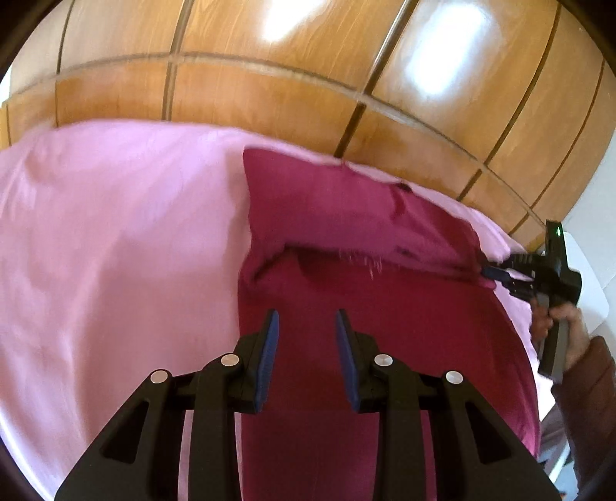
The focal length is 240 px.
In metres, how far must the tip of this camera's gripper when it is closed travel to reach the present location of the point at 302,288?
0.069

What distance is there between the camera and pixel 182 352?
0.138 m

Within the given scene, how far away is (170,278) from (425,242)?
271 millimetres

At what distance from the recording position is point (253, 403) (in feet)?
0.212

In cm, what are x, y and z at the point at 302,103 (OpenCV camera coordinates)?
(-1.6, -30.3, 38.8)

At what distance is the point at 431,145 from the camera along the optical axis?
456 mm

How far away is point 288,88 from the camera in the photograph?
35.9 centimetres

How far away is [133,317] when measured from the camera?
0.450 feet

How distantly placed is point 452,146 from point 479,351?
472 millimetres

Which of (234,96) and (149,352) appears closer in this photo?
(149,352)

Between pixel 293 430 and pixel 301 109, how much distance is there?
486mm

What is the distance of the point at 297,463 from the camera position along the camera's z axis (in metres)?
0.109

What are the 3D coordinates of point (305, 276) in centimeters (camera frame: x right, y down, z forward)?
(-0.4, 1.3, 20.9)

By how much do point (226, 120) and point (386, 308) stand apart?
44.4 centimetres

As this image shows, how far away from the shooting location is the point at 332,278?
0.714ft

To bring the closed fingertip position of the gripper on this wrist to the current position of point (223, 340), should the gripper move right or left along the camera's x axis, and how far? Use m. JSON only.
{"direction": "left", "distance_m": 0.061}

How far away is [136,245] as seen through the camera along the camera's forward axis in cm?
17.5

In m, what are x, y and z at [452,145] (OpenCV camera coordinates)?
(0.343, -0.277, 0.451)

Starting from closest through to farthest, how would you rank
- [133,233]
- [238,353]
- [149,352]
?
[238,353] < [149,352] < [133,233]

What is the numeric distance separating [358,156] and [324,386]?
1.553 feet

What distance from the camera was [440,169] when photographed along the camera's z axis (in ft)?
1.663

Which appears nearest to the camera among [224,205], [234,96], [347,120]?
[224,205]

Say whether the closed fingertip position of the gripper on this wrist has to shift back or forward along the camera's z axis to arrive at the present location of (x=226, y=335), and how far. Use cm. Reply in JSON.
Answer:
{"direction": "forward", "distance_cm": 2.8}

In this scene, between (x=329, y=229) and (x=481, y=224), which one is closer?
(x=329, y=229)

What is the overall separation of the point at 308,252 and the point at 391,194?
15.1 centimetres

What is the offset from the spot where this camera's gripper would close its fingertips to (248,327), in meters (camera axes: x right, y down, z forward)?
(-0.045, 0.013, 0.035)
